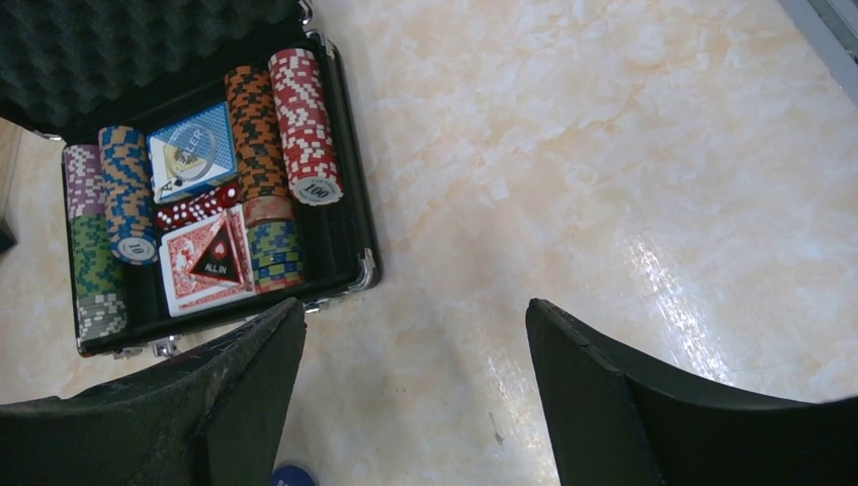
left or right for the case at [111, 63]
left
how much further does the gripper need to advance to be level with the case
0.266 m
